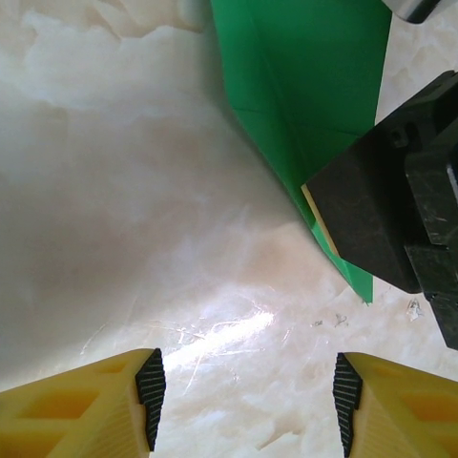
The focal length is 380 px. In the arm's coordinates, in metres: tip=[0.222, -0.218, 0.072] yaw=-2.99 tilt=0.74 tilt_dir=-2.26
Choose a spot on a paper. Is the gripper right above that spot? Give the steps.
Paper: pixel (310, 86)
Going straight down, the gripper lands at: (160, 322)
Gap right in the image: about 0.057 m
Gap up in the image: about 0.096 m
Image right, in the arm's axes = (cos(yaw), sin(yaw)) = (cos(-2.99), sin(-2.99)) = (-0.989, -0.151)
Image up, in the arm's axes = (-sin(yaw), cos(yaw)) = (0.151, -0.989)
Move = gap right * image right + gap up * image up = 0.057 * (-0.989, -0.151) + 0.096 * (0.151, -0.989) = (-0.042, -0.104) m
Goal = tip + move = (0.222, -0.218) + (-0.042, -0.104) = (0.180, -0.322) m
Length of the move = sqrt((-0.042)^2 + (-0.104)^2) = 0.112 m
Lined up (within 0.02 m)? 0.112 >= 0.02, so no
